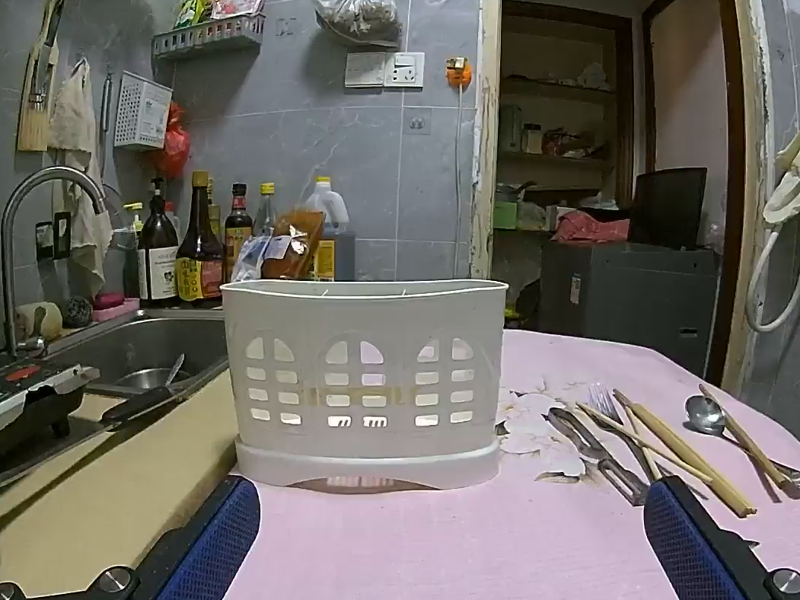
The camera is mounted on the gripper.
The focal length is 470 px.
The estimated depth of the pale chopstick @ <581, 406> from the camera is 0.444 m.
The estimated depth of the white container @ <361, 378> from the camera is 0.277 m.
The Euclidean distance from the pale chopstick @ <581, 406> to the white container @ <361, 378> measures 0.251 m.
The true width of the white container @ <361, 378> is 0.176 m.
